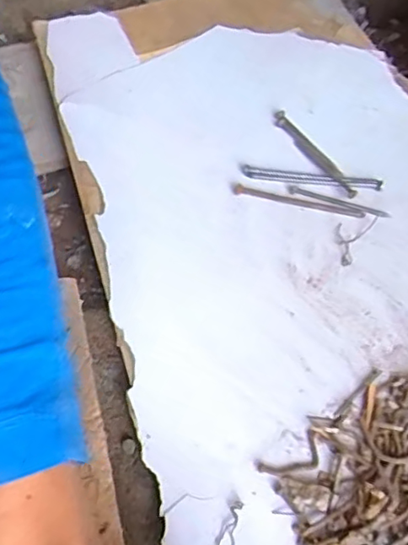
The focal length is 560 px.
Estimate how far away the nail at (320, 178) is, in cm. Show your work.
Edges: (240, 171), (383, 186)
Actual span ≈ 11.2 cm
Span in the image = √((383 − 240)² + (186 − 171)²) = 144 px
Depth = focal length × actual span ÷ span in the image = 560 × 11.2 ÷ 144 = 43.6 cm
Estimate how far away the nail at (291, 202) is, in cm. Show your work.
Edges: (231, 188), (363, 213)
Actual span ≈ 10.3 cm
Span in the image = √((363 − 231)² + (213 − 188)²) = 134 px
Depth = focal length × actual span ÷ span in the image = 560 × 10.3 ÷ 134 = 43.0 cm
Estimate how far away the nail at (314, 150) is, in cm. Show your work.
Edges: (274, 112), (355, 196)
Actual span ≈ 9.5 cm
Span in the image = √((355 − 274)² + (196 − 112)²) = 117 px
Depth = focal length × actual span ÷ span in the image = 560 × 9.5 ÷ 117 = 45.5 cm
